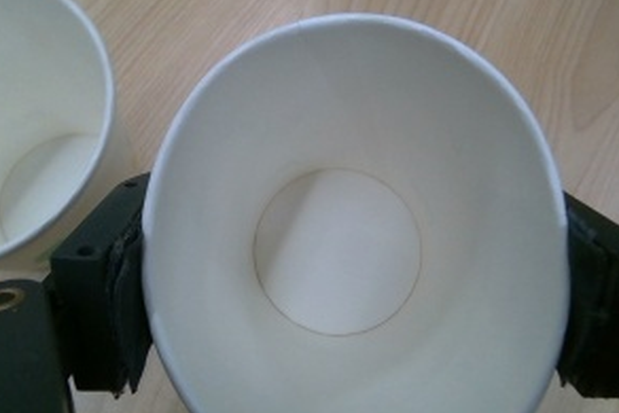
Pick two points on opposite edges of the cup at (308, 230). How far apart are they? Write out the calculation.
Real span ≈ 7.0 cm
Edge pixels: (145, 230), (564, 230)
Span in pixels = 564 - 145 = 419 px
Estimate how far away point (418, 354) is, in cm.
9.4
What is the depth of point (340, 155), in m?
0.13
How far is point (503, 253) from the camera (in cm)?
8.7
